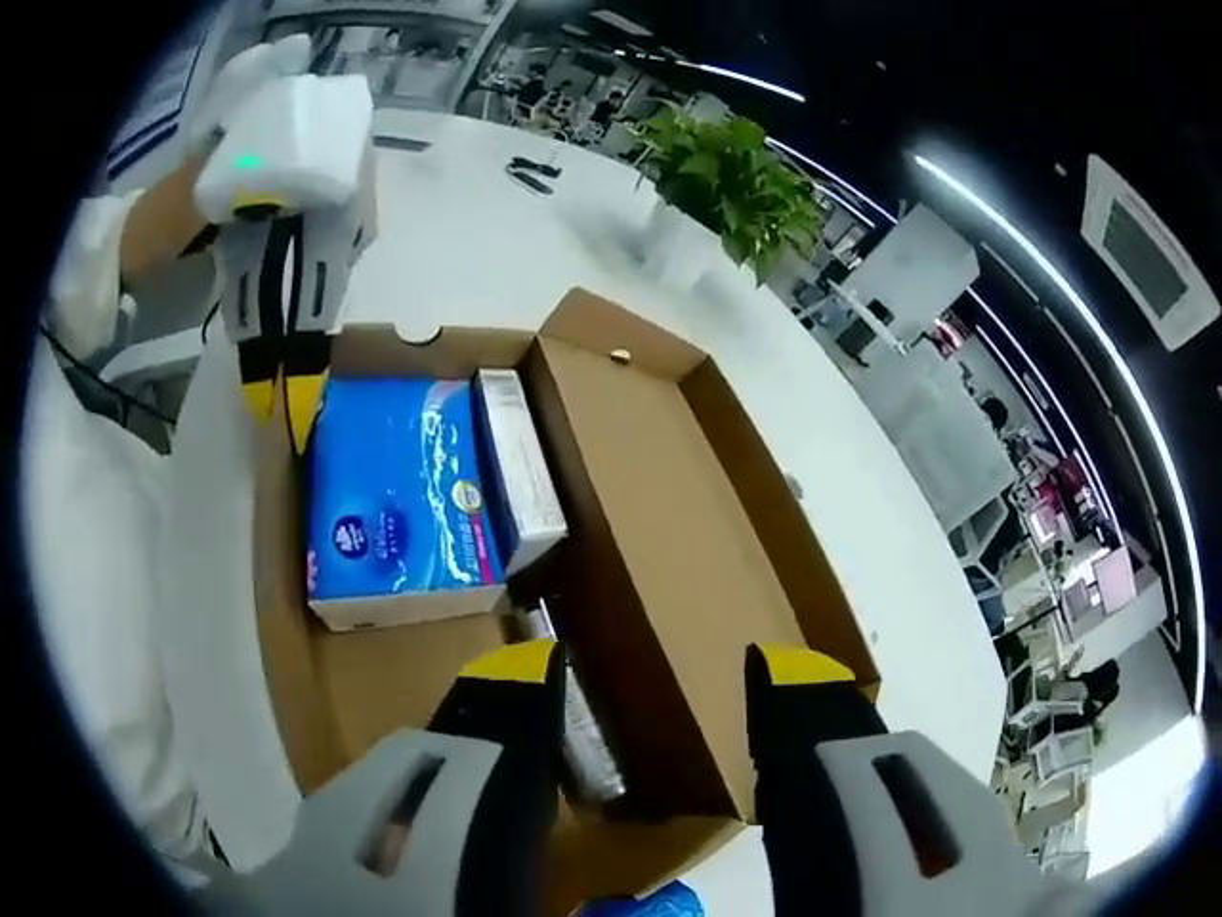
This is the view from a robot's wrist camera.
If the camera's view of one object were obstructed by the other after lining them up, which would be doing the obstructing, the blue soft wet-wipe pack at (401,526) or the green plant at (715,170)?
the blue soft wet-wipe pack
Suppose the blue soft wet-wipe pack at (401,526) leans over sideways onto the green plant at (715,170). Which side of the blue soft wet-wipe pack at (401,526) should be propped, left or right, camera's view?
right
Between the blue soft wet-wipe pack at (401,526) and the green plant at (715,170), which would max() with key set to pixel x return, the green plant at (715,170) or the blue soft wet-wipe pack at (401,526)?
the green plant
